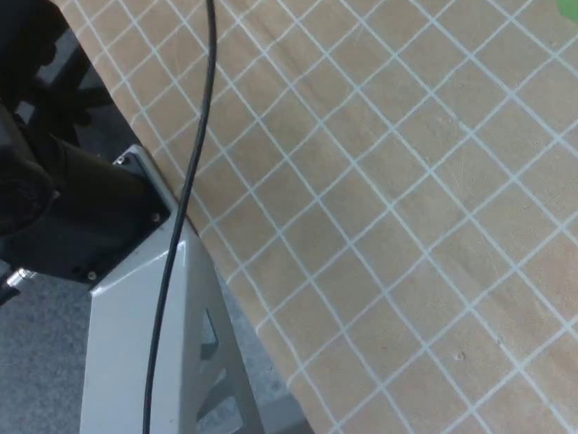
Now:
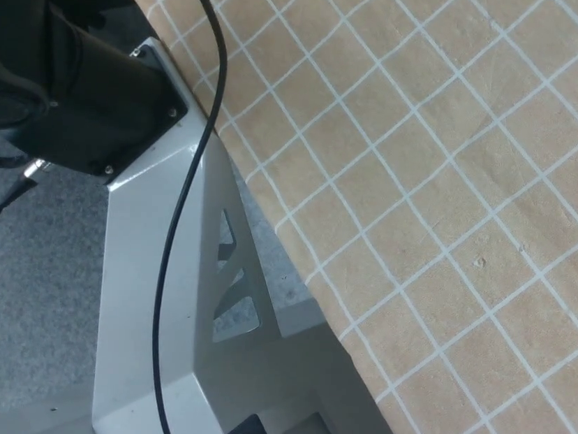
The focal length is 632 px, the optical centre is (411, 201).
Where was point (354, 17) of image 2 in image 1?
[330, 121]
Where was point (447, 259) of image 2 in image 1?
[428, 354]
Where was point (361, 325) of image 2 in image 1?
[344, 426]
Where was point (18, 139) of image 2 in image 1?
[4, 251]
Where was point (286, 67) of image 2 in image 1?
[266, 169]
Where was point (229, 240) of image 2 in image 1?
[211, 339]
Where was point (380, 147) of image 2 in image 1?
[358, 244]
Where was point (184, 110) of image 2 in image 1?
[167, 214]
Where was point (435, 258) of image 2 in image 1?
[416, 354]
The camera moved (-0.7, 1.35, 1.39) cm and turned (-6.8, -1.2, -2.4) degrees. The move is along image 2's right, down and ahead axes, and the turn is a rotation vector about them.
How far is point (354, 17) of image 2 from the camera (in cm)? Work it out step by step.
In image 1: (330, 121)
Lens distortion: small
Without the rotation = (330, 121) rotated by (6.8, 1.2, 2.4) degrees = (347, 40)
Disparity in y = 40 - 17 = 23 px
Pixels from centre = 40 - 201 = -161 px
Depth = (focal length × move down - pixels from centre × move ahead) / disparity = (632 × 1.35 - (-161) × 1.39) / 23 = (853.2 - (-223.79)) / 23 = 1076.99 / 23 = 46.8 cm
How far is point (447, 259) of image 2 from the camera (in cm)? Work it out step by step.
In image 1: (428, 354)
Lens distortion: small
Without the rotation = (428, 354) rotated by (6.8, 1.2, 2.4) degrees = (436, 277)
Disparity in y = 277 - 259 = 18 px
Pixels from centre = 277 - 201 = 76 px
Depth = (focal length × move down - pixels from centre × move ahead) / disparity = (632 × 1.35 - 76 × 1.39) / 18 = (853.2 - 105.64) / 18 = 747.56 / 18 = 41.5 cm
